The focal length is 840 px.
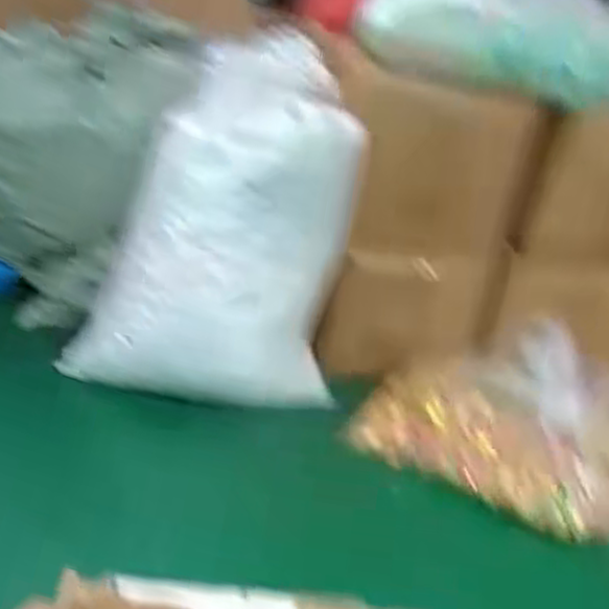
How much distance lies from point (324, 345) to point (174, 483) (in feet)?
1.64

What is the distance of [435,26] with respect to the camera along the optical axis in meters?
2.20

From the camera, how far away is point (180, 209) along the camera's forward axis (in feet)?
5.57

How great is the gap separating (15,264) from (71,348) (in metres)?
0.28

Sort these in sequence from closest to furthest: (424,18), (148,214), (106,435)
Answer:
(148,214)
(106,435)
(424,18)

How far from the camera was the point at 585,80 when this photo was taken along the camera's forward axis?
74.28 inches

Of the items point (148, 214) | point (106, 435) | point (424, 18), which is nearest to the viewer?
point (148, 214)

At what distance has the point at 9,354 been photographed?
1.97 meters

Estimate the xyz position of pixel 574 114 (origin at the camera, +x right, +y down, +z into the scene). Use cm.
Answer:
(58.6, -41.5, 193.5)

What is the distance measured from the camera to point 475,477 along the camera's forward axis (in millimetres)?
1788

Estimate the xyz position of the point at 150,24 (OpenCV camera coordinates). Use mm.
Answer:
(-355, -638, 1921)

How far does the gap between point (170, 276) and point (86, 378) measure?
1.133 feet

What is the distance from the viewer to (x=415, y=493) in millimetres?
2016

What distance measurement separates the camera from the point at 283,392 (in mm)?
1876

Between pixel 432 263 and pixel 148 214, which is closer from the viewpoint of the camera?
pixel 148 214

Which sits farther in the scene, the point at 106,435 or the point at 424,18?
the point at 424,18

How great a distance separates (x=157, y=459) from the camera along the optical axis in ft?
6.48

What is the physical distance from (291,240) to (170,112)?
354 mm

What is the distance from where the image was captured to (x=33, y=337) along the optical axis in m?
1.99

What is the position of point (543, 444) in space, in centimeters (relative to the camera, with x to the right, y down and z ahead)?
(51.6, 30.8, 186.9)

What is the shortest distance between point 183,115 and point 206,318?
16.38 inches

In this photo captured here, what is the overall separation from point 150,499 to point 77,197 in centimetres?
75.6

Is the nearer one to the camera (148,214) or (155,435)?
(148,214)
